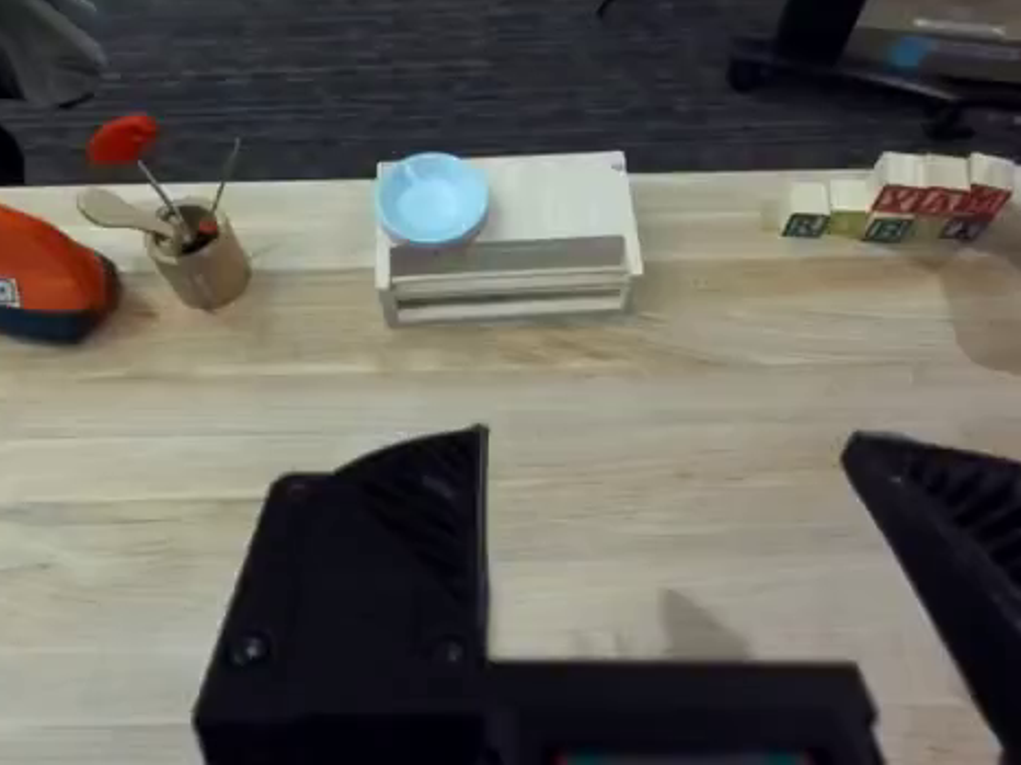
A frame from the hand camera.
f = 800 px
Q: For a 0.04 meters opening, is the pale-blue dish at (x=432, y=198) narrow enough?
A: No
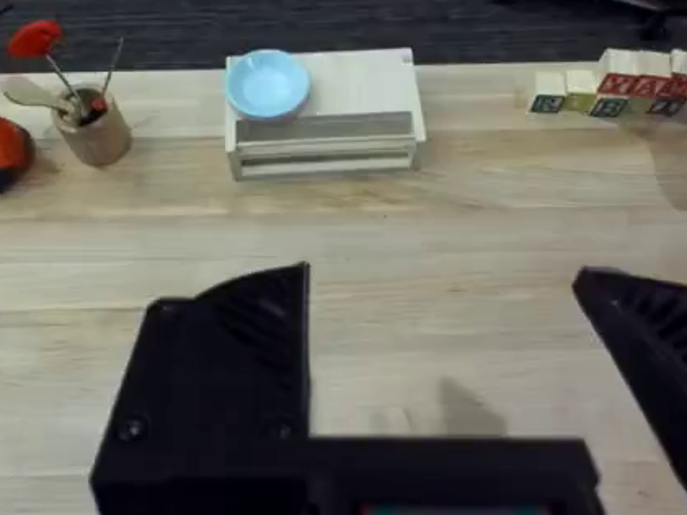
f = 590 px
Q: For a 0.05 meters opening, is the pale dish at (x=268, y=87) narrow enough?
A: No
